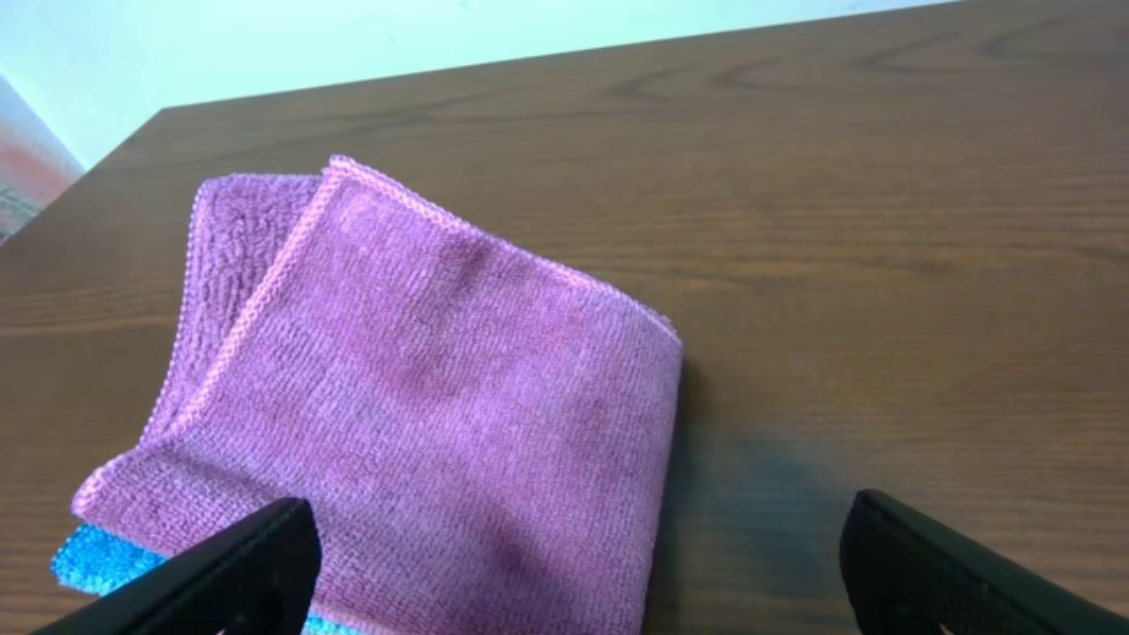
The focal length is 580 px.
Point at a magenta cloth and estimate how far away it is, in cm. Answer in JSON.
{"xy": [420, 381], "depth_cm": 17.3}
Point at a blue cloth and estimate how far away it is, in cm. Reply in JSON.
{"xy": [99, 561], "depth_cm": 16.9}
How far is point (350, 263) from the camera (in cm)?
16.6
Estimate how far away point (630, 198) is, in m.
0.381
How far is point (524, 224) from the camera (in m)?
0.380
